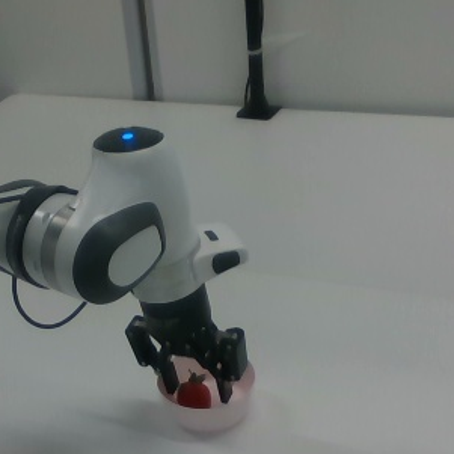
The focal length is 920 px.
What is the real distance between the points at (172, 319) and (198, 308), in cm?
3.0
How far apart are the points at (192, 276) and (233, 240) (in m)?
0.06
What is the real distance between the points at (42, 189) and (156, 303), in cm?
17.5
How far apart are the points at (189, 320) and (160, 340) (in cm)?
7.3
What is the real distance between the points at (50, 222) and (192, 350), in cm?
25.1
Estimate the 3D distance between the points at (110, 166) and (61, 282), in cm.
11.9
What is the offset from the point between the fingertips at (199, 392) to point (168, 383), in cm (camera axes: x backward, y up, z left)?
0.1, 1.1, 3.8
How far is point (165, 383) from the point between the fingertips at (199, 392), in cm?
4.3
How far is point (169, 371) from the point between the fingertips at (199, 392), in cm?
4.4
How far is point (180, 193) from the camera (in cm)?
90.0
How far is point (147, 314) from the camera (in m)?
0.99
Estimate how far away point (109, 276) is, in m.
0.84
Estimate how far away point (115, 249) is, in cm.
83.9
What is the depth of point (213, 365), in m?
1.03
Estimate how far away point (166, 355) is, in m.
1.05
